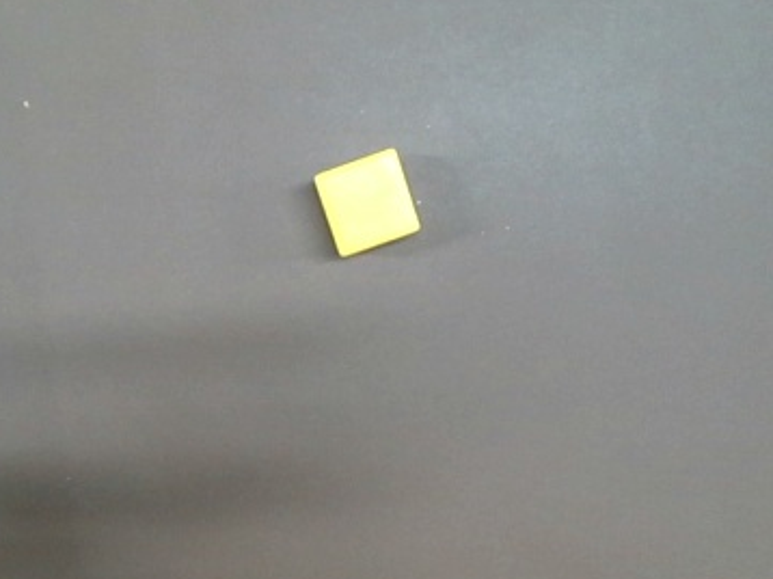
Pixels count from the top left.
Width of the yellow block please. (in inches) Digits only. 2.0
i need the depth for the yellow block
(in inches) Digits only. 19.3
